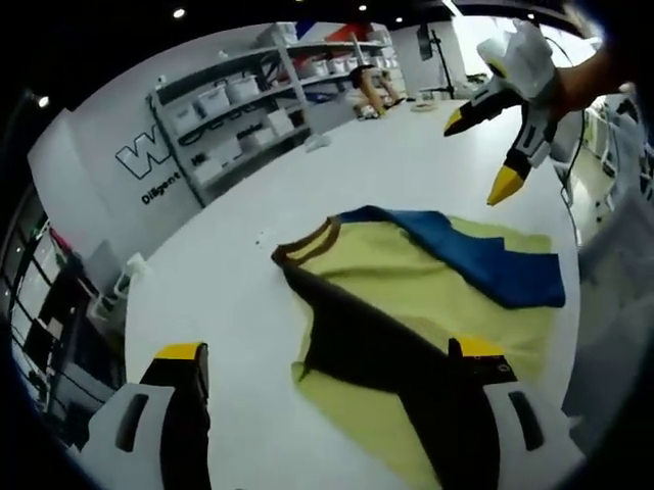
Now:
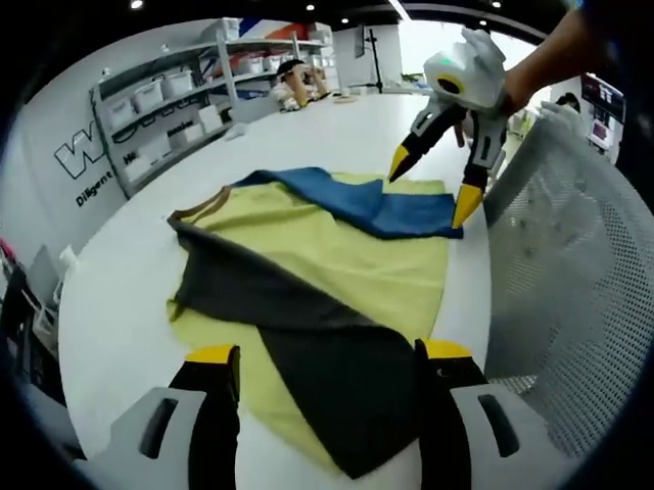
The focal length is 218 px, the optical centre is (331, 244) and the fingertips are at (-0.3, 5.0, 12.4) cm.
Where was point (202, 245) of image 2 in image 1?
[326, 300]
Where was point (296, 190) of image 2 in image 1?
[423, 242]
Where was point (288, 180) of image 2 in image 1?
[410, 226]
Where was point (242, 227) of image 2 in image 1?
[364, 279]
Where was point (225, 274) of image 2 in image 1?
[358, 338]
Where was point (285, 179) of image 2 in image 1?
[406, 224]
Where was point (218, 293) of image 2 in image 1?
[352, 359]
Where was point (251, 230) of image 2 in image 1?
[376, 284]
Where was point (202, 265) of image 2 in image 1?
[330, 327]
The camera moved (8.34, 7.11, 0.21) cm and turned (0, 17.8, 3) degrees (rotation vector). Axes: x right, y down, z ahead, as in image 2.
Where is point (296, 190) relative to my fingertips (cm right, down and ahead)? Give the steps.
Same point in image 1: (423, 242)
Lens distortion: too large to triangulate
Depth ≈ 30.2 cm
Right of the camera ≈ -4.9 cm
Down from the camera ≈ -7.7 cm
From the fingertips = (right, down, depth) - fingertips = (-4.9, -7.7, 30.2) - (-0.3, 5.0, 12.4) = (-4.6, -12.7, 17.8) cm
Is that point where the fingertips would close? no
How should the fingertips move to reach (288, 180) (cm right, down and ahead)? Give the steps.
Same point in image 1: (410, 226)
Lens distortion: too large to triangulate
Depth ≈ 31.5 cm
Right of the camera ≈ -6.4 cm
Down from the camera ≈ -9.7 cm
From the fingertips = (right, down, depth) - fingertips = (-6.4, -9.7, 31.5) - (-0.3, 5.0, 12.4) = (-6.1, -14.7, 19.1) cm
Is that point where the fingertips would close? no
